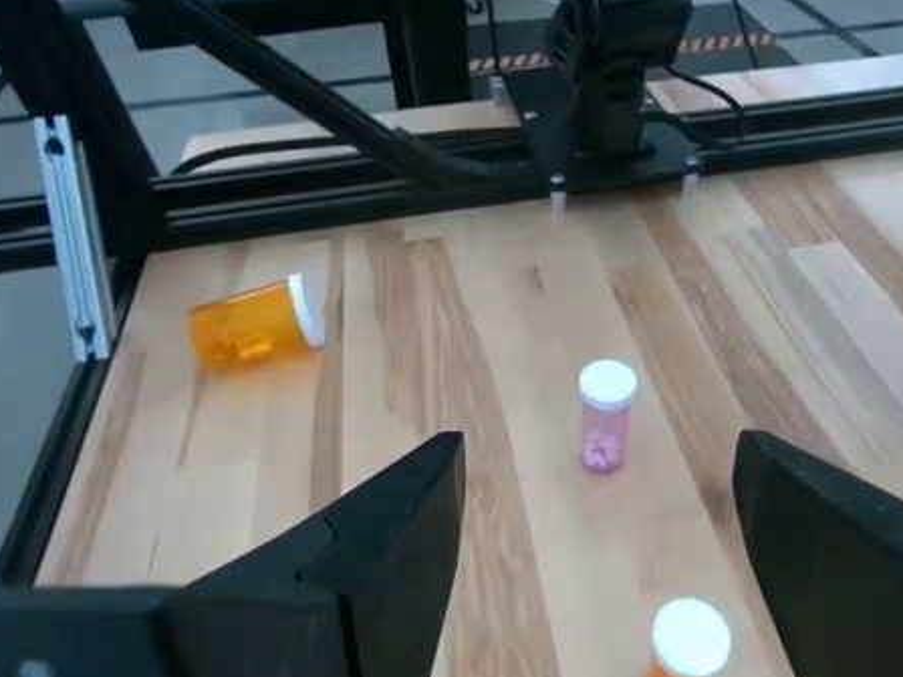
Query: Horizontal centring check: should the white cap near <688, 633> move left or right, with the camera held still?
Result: left
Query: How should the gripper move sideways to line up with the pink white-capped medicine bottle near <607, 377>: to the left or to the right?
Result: right
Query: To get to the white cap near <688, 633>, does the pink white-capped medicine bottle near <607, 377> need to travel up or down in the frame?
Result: down
